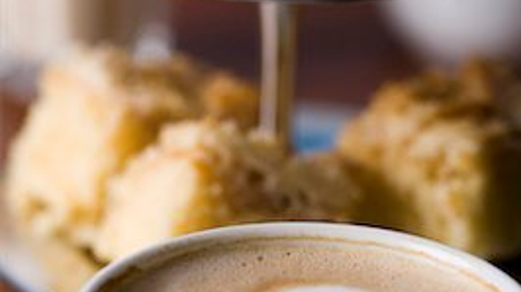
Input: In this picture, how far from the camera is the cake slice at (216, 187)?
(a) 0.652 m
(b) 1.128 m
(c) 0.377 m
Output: (a)
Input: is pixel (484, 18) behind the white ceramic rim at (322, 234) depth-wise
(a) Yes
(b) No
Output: (a)
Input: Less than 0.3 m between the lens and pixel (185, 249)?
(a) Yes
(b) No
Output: (b)
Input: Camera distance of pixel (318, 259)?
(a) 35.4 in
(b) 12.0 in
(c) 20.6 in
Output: (c)
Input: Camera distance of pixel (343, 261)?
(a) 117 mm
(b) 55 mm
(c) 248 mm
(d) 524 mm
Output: (d)
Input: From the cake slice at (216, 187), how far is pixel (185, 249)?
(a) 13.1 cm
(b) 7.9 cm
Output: (a)
